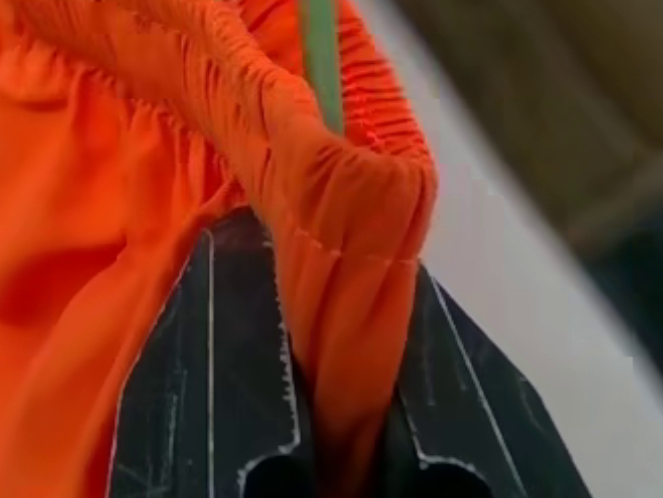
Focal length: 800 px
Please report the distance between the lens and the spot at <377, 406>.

Depth: 0.069m.

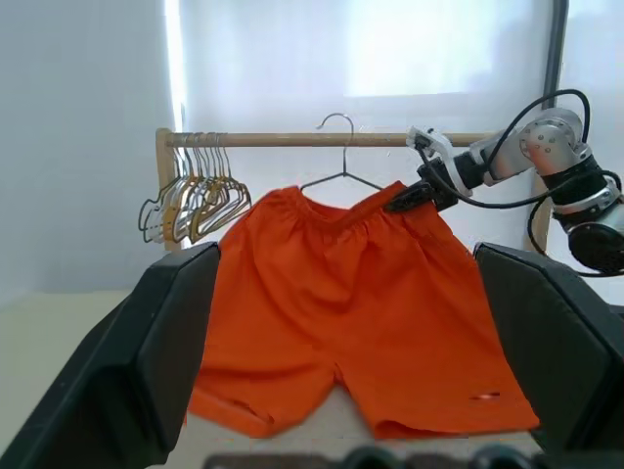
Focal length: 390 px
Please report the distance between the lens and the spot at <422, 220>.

Depth: 0.498m.

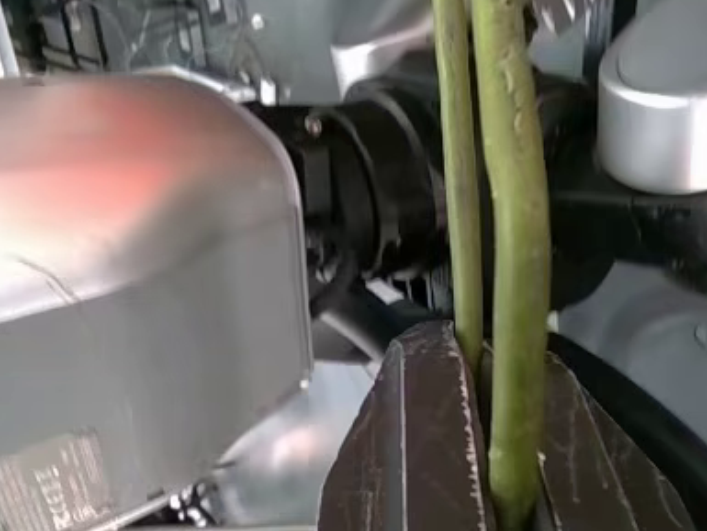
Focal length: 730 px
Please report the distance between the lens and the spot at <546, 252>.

Depth: 0.062m.

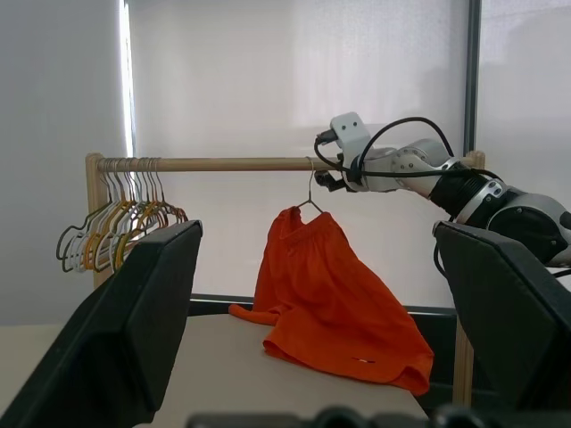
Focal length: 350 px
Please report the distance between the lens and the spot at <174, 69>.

Depth: 1.025m.

